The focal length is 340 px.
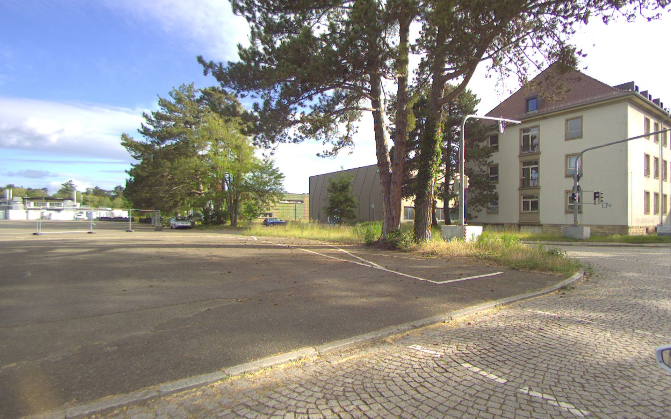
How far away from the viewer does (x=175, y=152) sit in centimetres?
4155

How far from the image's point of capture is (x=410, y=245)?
531 inches

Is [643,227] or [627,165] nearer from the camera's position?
[627,165]

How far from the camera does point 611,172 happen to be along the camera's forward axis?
102 feet

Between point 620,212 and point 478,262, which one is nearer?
point 478,262

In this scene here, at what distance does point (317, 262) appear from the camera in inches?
390

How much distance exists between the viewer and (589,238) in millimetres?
24056

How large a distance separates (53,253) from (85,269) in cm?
319

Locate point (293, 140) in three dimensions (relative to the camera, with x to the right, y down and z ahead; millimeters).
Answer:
(-2564, -3969, 19720)

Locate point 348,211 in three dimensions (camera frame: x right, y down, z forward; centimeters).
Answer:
(133, -11, 4471)

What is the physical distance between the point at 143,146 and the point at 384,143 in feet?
122

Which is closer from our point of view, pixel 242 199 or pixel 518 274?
pixel 518 274

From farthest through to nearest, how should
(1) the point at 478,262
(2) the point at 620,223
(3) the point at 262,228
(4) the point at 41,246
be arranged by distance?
(2) the point at 620,223
(3) the point at 262,228
(4) the point at 41,246
(1) the point at 478,262

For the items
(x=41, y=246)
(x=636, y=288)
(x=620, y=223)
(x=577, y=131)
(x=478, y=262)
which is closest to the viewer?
(x=636, y=288)

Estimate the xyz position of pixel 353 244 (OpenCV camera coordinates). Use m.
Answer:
(0.67, 1.32, 14.61)

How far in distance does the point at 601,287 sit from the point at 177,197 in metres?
52.3

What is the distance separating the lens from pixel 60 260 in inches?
343

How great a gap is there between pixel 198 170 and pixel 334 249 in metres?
33.1

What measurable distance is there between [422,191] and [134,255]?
1070 centimetres

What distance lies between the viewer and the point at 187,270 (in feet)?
26.4

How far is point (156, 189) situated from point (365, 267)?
39.6 m

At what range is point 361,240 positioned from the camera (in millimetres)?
15399

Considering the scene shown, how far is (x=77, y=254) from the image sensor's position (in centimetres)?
967
